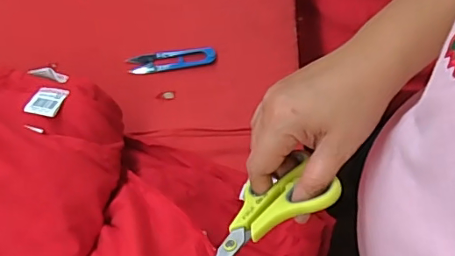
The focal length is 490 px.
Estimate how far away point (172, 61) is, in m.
0.587
